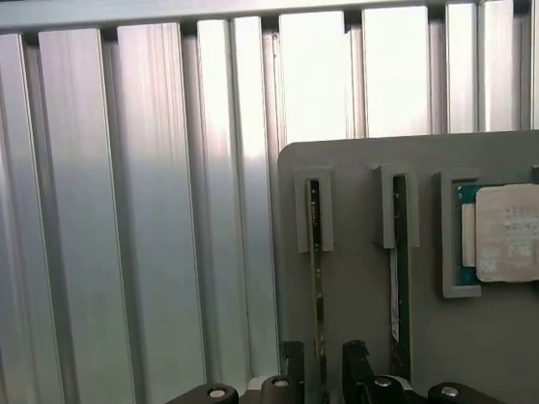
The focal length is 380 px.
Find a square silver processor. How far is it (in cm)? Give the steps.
Position in the image: (520, 217)
Opposite edges: (520, 184), (520, 282)
Apparent size = 282 - 184 = 98 px
True size ≈ 4.4 cm
Depth = focal length * true size / apparent size = 380 * 4.4 / 98 = 17.1 cm
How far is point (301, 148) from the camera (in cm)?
18.1
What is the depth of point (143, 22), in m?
0.188
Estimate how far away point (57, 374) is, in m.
0.205
